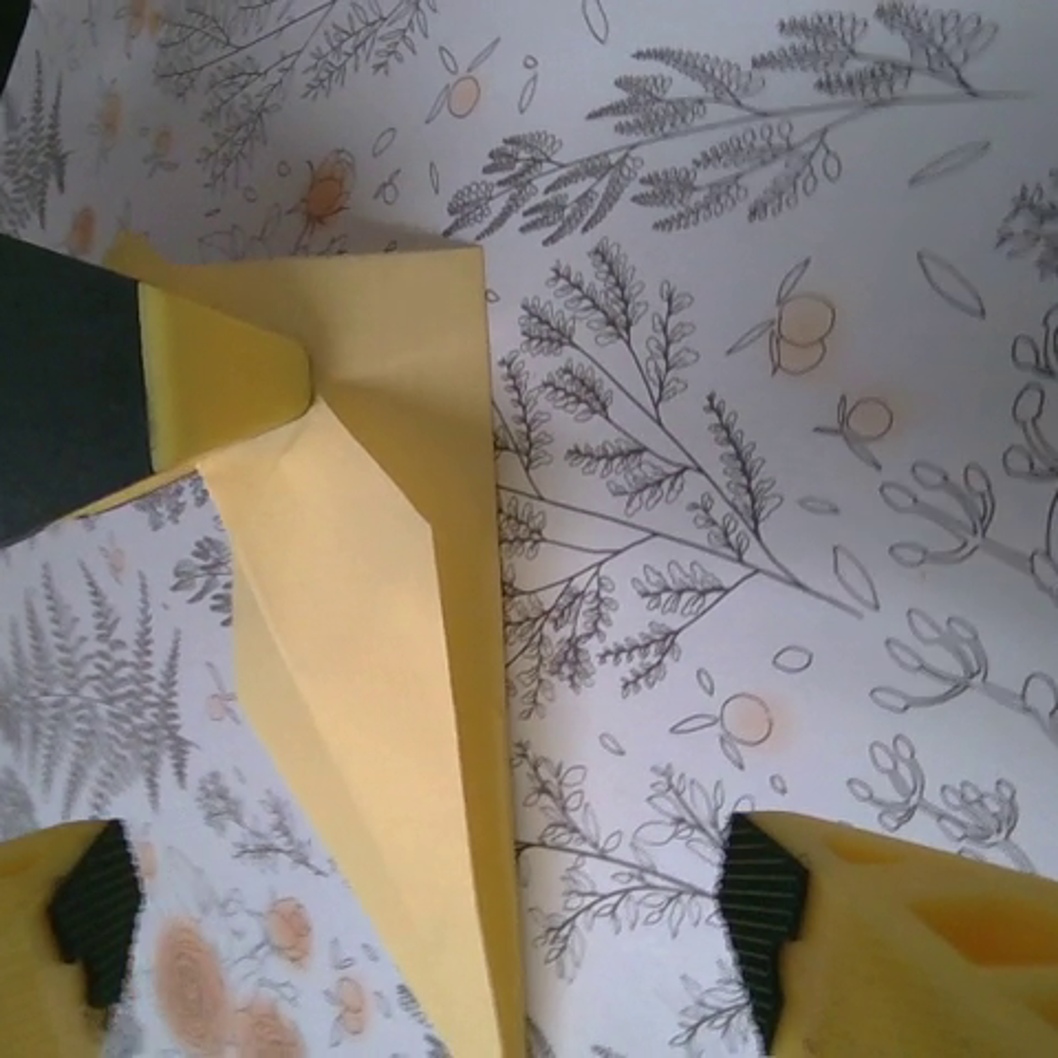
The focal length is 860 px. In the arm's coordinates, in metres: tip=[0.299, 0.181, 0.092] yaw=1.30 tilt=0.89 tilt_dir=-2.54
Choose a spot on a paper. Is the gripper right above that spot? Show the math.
Paper: pixel (358, 508)
Where the gripper would land: (737, 753)
Offset right in the image ≈ -0.072 m
Offset up in the image ≈ 0.047 m
Image right, in the arm's axes = (cos(yaw), sin(yaw)) = (cos(1.30), sin(1.30)) = (0.267, 0.964)
Image up, in the arm's axes = (-sin(yaw), cos(yaw)) = (-0.964, 0.267)
Move = offset right · image right + offset up · image up = -0.072 · (0.267, 0.964) + 0.047 · (-0.964, 0.267) = (-0.065, -0.057) m
Goal = tip + move = (0.299, 0.181) + (-0.065, -0.057) = (0.234, 0.124) m
Distance to move = √((-0.065)² + (-0.057)²) = 0.086 m
Lined up (within 0.02 m)? 0.086 ≥ 0.02, so no
